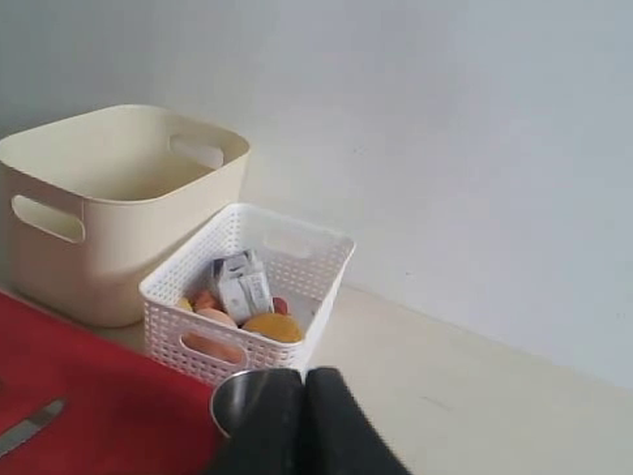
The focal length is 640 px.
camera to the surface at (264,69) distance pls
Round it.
70 centimeters.
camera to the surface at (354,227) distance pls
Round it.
74 centimeters.
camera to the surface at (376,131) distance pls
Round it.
68 centimeters.
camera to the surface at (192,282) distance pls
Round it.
64 centimeters.
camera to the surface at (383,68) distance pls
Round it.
65 centimeters.
